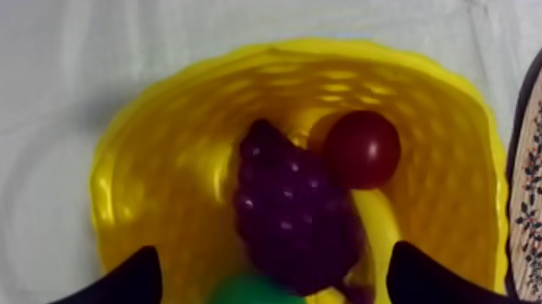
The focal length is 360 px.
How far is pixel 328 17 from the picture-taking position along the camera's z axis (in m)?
0.248

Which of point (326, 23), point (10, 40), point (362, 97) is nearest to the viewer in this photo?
point (362, 97)

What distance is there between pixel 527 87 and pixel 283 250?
0.226 meters

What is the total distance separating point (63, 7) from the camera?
28.6cm

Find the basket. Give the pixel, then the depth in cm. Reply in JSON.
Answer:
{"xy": [143, 165], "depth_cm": 19.1}

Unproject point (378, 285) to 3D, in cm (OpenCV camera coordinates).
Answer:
(7.8, 9.6, 23.7)

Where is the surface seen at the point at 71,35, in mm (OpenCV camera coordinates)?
(-189, -111, 286)

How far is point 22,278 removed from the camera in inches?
12.44

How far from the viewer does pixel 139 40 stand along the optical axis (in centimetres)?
27.5

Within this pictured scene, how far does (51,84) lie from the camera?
0.292 meters

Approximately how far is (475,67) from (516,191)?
10.3 cm

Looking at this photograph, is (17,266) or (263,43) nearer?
(263,43)

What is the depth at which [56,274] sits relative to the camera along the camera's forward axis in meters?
0.306

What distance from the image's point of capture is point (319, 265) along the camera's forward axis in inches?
8.72

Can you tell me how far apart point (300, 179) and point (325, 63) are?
82 mm

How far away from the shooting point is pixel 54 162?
0.297 metres

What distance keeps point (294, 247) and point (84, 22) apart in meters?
0.269

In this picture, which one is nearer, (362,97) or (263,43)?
(362,97)
